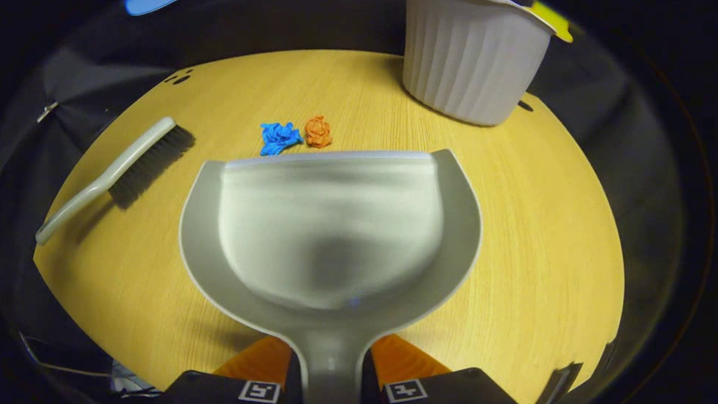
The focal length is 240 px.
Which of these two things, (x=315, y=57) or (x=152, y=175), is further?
(x=315, y=57)

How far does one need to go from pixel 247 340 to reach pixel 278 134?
9.02 inches

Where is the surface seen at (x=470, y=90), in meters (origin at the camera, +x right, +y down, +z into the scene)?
(0.139, -0.154, 0.230)

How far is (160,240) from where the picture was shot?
0.535 ft

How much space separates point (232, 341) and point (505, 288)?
0.226 metres

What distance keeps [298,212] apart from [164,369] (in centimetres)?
20.8

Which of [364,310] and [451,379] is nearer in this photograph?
[451,379]

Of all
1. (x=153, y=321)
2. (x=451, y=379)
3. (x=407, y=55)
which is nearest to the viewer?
(x=451, y=379)

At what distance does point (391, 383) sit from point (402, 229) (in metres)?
0.126

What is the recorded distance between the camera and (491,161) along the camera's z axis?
242 millimetres

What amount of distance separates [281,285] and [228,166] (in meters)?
0.119

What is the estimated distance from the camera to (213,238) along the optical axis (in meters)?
0.149

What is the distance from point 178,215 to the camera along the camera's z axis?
18.0 cm

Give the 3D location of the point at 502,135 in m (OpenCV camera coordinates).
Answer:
(0.206, -0.111, 0.276)

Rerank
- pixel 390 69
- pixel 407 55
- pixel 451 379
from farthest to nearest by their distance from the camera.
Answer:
pixel 390 69
pixel 407 55
pixel 451 379

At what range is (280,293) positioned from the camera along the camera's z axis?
144 millimetres

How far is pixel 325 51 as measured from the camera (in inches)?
17.24

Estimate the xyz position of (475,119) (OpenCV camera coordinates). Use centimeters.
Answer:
(15.7, -12.6, 26.6)

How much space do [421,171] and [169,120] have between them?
265 millimetres

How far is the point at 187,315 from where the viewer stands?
129 mm

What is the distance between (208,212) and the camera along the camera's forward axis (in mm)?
153

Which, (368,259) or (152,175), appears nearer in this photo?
(368,259)

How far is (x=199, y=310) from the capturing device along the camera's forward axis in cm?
13.4
